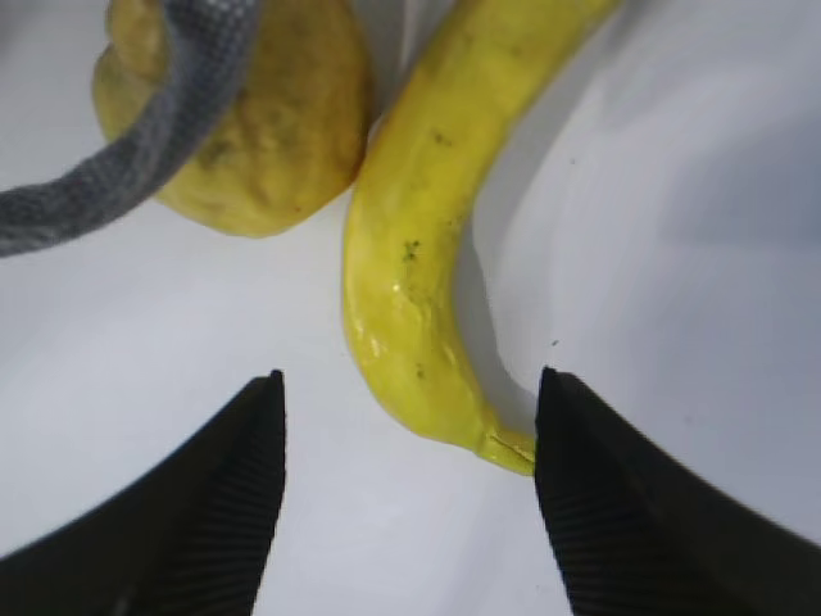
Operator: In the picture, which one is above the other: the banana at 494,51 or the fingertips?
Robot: the banana at 494,51
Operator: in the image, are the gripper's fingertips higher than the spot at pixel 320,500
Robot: yes
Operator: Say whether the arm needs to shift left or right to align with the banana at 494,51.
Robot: right
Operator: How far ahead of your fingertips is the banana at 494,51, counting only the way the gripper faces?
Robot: 0.06 m
